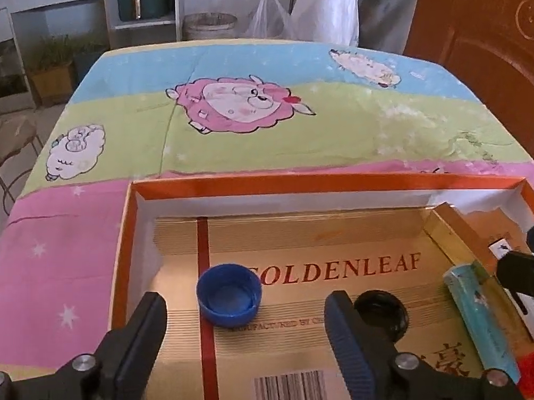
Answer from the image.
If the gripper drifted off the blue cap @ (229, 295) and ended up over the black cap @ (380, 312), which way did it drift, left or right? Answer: right
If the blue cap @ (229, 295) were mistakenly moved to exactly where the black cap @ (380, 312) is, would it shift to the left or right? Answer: right
